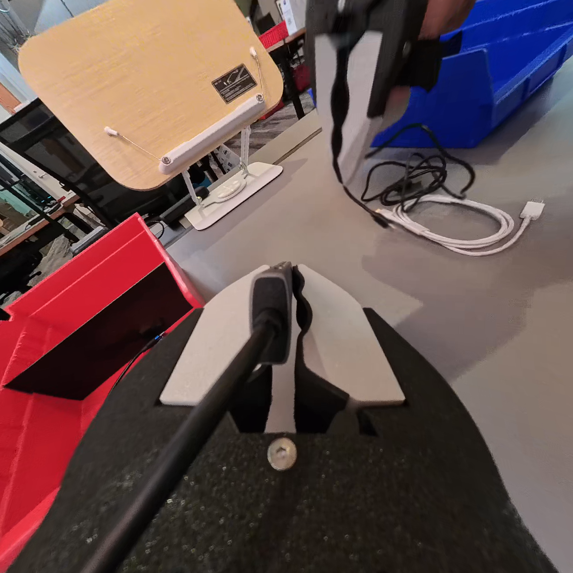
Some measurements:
How far is the table near (310, 217) from where the picture was taken?
[1] 0.16 metres
[2] 0.35 metres

2

the depth at the hub near (272, 313)?
[1] 0.34 metres
[2] 0.16 metres
[3] 0.08 metres

3

Which object, pixel (11, 538) or pixel (11, 420), has more distance to the camera?
[1] pixel (11, 420)
[2] pixel (11, 538)

1

How much distance separates the camera from pixel (36, 318)?
[1] 0.22 metres
[2] 0.34 metres
[3] 0.78 metres
[4] 0.52 metres

2

In this picture, how far from the camera is pixel (182, 315)?
[1] 1.03 metres
[2] 0.32 metres
[3] 0.47 metres
[4] 0.70 metres

2

Say the depth of pixel (114, 46).
[1] 0.55 metres
[2] 0.23 metres
[3] 0.36 metres
[4] 0.15 metres

3

distance camera pixel (517, 414)
[1] 0.14 metres
[2] 0.09 metres

1

